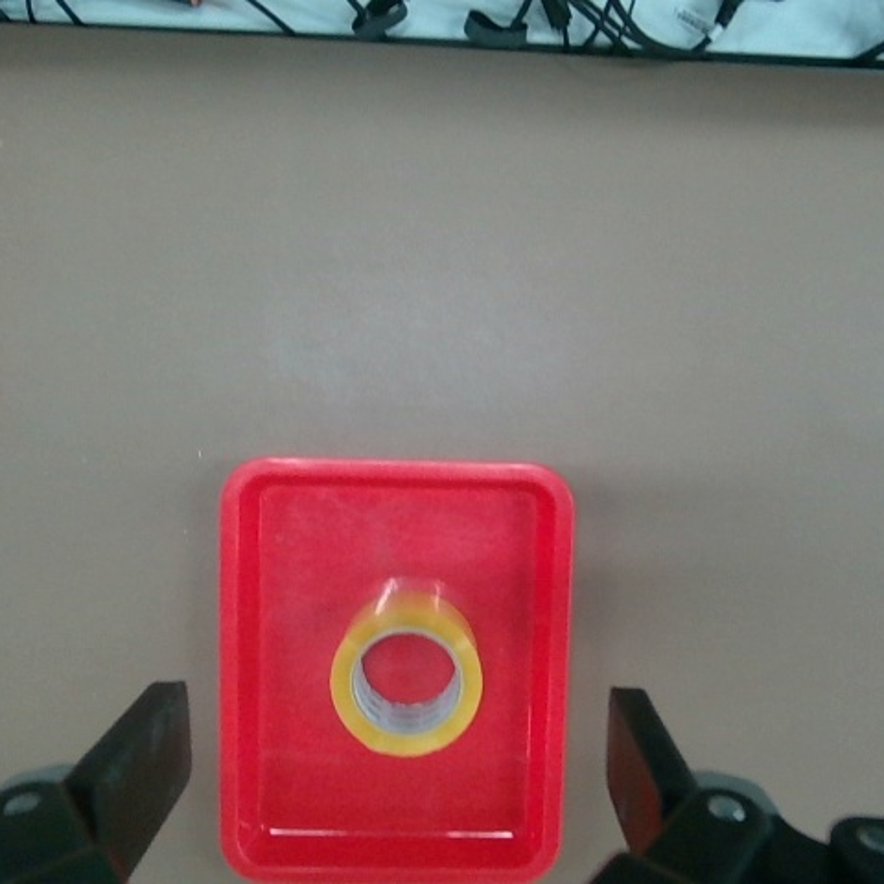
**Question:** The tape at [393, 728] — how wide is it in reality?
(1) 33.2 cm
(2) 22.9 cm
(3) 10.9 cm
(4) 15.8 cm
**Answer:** (3) 10.9 cm

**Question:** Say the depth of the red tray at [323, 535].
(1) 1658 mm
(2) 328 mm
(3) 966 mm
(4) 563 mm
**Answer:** (4) 563 mm

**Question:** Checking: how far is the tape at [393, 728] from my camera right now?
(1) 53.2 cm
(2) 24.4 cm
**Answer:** (1) 53.2 cm

